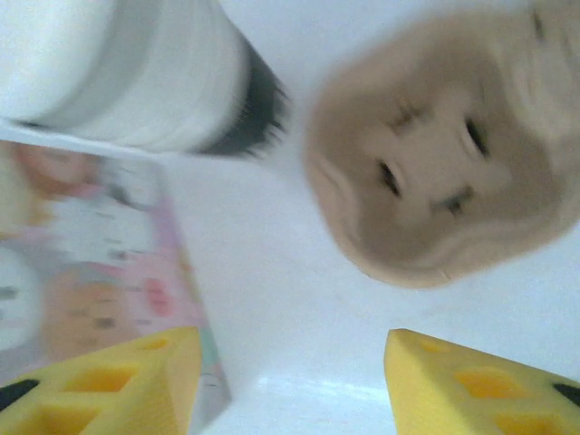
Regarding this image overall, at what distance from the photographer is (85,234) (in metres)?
0.221

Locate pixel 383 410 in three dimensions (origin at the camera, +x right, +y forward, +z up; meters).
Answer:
(0.064, 0.237, -0.130)

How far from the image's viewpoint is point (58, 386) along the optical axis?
0.204 ft

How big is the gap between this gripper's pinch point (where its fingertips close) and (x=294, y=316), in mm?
171

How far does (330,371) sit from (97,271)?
0.169 meters

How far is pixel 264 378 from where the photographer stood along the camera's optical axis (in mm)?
271

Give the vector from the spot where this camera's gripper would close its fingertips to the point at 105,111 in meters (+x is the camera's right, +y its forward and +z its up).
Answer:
(-0.064, 0.028, 0.070)

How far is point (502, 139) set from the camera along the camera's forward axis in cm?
15.8

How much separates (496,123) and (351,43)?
125 millimetres

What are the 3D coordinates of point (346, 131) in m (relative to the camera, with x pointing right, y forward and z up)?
(0.029, 0.179, 0.043)

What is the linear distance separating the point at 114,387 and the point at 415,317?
0.650 feet

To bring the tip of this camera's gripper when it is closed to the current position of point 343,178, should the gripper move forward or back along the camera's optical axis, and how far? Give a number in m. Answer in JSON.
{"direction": "forward", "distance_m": 0.073}

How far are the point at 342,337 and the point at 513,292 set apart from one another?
110 mm

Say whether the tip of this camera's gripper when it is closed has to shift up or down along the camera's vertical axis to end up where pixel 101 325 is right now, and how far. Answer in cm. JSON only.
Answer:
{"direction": "down", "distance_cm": 3.0}

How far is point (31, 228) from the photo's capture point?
193 millimetres

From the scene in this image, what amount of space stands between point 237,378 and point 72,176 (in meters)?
0.190

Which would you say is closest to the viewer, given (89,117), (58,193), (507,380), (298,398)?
(507,380)

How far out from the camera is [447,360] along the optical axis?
7.3cm

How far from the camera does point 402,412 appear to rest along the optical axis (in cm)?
8.1

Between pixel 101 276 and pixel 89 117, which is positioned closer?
pixel 89 117

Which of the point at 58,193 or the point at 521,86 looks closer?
the point at 521,86

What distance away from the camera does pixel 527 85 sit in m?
0.139

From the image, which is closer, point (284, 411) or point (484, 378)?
point (484, 378)

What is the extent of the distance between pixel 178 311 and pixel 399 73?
0.217 meters

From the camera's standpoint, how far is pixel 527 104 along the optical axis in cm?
14.0

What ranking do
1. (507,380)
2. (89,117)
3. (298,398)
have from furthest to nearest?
(298,398), (89,117), (507,380)

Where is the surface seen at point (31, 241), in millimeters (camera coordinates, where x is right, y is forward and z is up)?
(-139, 191, -13)
